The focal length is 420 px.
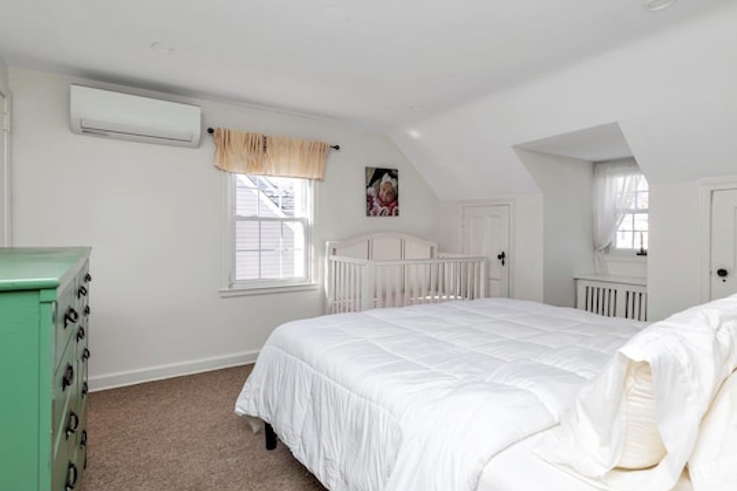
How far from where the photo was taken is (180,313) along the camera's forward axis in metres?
3.53

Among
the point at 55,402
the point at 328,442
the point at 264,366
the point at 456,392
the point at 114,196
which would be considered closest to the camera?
the point at 55,402

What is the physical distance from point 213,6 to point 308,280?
255cm

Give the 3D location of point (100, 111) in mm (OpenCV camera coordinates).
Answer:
(-1906, -952, 3016)

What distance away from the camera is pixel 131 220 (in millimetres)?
3327

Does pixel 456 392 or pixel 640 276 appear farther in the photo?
pixel 640 276

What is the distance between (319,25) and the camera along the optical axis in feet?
7.55

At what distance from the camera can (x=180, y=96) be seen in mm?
3501

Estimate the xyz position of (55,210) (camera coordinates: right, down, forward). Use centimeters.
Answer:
(-226, -25, 305)

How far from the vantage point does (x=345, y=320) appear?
2.30 meters

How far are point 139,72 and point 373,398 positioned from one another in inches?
113

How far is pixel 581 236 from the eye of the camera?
441cm

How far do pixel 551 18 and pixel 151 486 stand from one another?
3040 mm

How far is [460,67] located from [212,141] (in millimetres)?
2140

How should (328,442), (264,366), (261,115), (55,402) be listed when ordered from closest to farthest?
(55,402) → (328,442) → (264,366) → (261,115)

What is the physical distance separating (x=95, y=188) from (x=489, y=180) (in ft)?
11.6

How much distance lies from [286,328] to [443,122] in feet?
8.88

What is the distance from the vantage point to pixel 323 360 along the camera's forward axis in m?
1.75

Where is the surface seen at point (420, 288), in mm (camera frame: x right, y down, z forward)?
(531, 441, 4252)

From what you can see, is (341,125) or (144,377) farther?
(341,125)

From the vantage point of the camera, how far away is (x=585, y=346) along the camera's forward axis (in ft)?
5.81

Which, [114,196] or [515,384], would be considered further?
[114,196]

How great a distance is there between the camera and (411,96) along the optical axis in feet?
11.3
